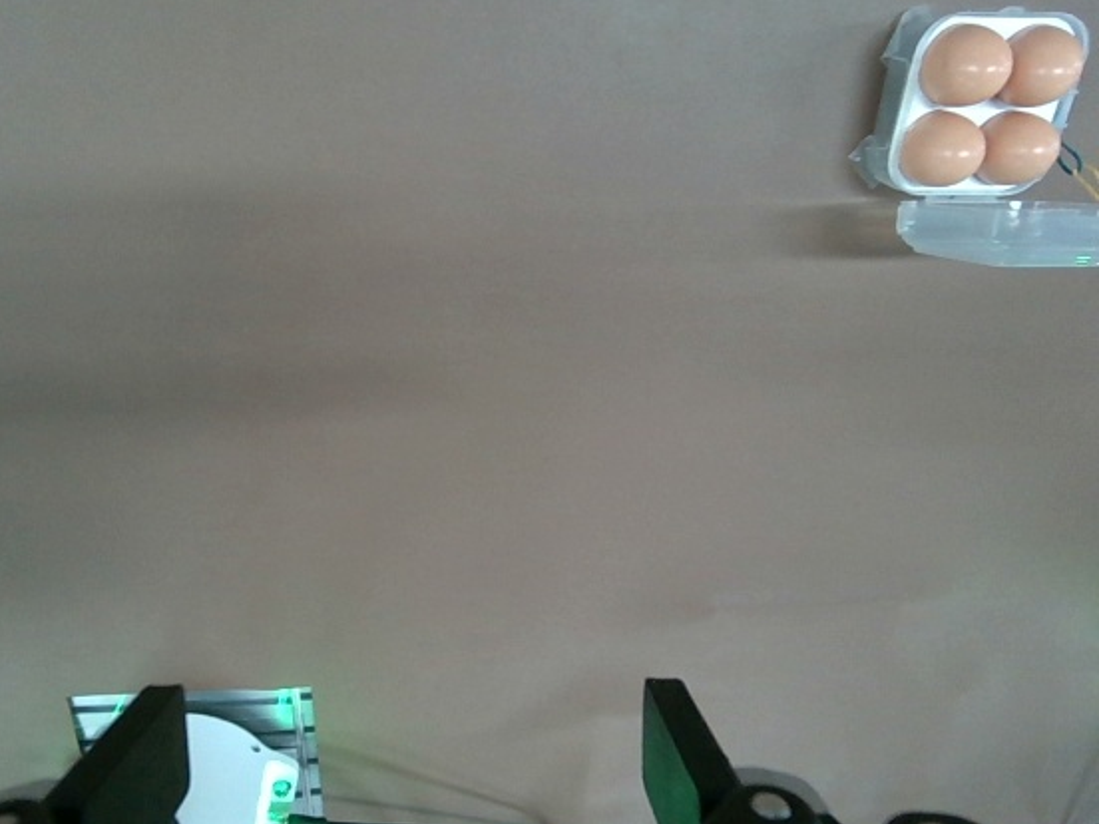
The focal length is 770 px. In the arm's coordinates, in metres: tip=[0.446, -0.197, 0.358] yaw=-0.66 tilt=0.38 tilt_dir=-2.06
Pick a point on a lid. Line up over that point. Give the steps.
Lid: pixel (982, 231)
Spot straight below the gripper: (410, 248)
Error right in the image ≈ 0.293 m
Error up in the image ≈ 0.029 m
Image right, in the arm's axes = (cos(yaw), sin(yaw)) = (cos(-0.66), sin(-0.66)) = (0.790, -0.613)
Image up, in the arm's axes = (-sin(yaw), cos(yaw)) = (0.613, 0.790)
Move = error right × image right + error up × image up = 0.293 × (0.790, -0.613) + 0.029 × (0.613, 0.790) = (0.249, -0.157) m
New position = tip + move = (0.446, -0.197) + (0.249, -0.157) = (0.695, -0.354) m
Distance to move = √(0.249² + (-0.157)²) = 0.294 m
Lined up before moving (within 0.02 m)? 0.294 ≥ 0.02, so no
